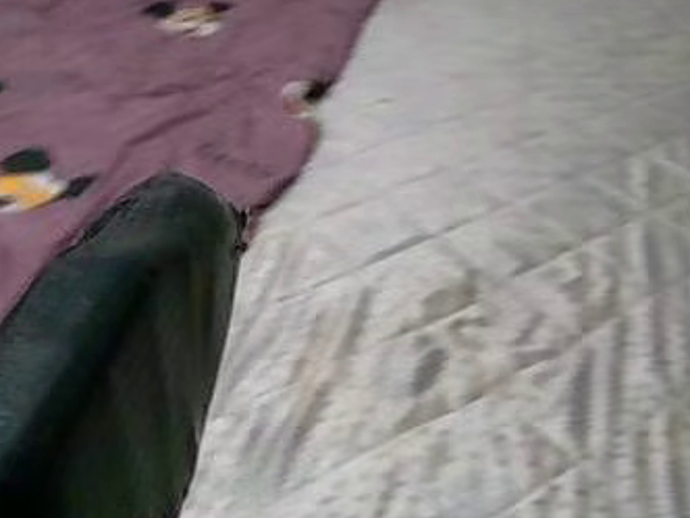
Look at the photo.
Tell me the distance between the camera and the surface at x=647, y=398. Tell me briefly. Somewhere near 640 millimeters.
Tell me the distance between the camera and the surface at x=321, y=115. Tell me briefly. Somewhere near 1053 millimeters.
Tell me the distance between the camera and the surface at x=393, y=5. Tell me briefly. Somewhere near 1353 millimeters.
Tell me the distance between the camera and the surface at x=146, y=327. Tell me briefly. Somewhere near 75 millimeters.
